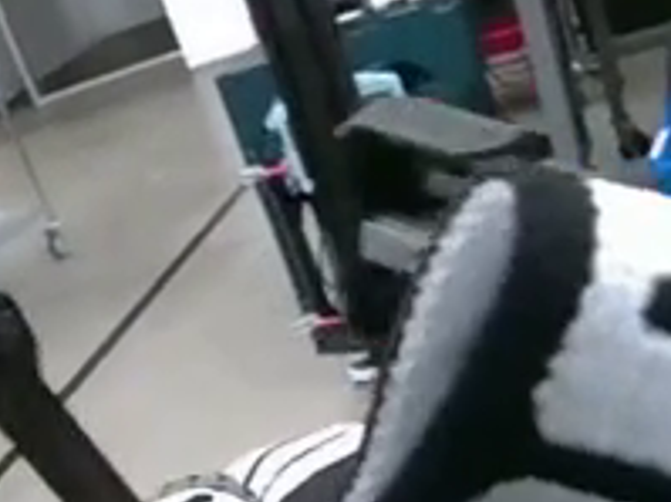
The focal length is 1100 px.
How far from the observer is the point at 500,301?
6.3 centimetres

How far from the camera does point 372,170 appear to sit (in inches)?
8.81

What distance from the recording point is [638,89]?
10.859 feet

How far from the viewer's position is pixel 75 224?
5049mm

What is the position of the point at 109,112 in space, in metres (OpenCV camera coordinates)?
(-1.229, -0.739, 5.850)

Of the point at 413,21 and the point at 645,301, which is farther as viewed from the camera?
the point at 413,21

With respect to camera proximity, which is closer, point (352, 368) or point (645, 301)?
point (645, 301)

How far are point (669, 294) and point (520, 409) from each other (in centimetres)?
1.0

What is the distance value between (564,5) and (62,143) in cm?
368.3

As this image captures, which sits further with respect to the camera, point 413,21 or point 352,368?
point 352,368

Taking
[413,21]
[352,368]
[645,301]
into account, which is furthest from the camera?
[352,368]

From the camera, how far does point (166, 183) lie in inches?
202.24

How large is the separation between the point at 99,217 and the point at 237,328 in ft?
5.961

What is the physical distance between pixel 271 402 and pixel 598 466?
286.6 centimetres

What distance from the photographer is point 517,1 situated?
2455 mm

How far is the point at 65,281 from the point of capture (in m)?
4.382

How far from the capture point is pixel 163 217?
15.386ft

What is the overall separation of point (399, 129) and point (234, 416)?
8.891 ft

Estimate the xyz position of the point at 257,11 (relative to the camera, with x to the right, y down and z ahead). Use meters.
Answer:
(-0.046, -0.133, 0.627)

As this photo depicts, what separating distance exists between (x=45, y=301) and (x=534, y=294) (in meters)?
4.346

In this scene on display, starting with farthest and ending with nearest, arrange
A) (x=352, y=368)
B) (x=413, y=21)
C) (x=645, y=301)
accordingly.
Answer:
(x=352, y=368) → (x=413, y=21) → (x=645, y=301)

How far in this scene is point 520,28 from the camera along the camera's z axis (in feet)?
8.695

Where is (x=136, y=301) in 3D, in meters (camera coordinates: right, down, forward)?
(-0.730, 0.185, 3.910)
